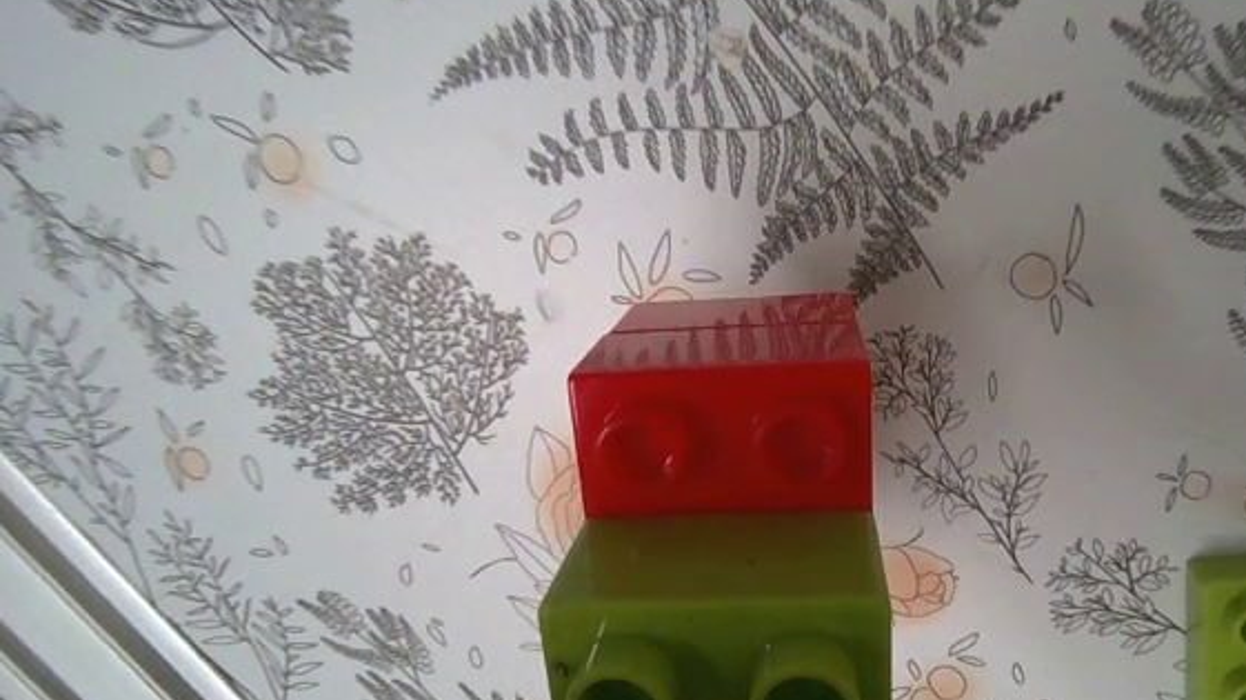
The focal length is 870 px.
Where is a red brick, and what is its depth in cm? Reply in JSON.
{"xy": [722, 410], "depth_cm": 9.2}
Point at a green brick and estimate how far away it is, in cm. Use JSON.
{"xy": [716, 632], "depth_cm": 7.9}
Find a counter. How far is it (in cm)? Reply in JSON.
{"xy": [334, 121], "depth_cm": 16.3}
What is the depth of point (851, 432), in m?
0.09
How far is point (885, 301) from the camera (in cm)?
16.1
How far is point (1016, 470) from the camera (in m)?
0.17
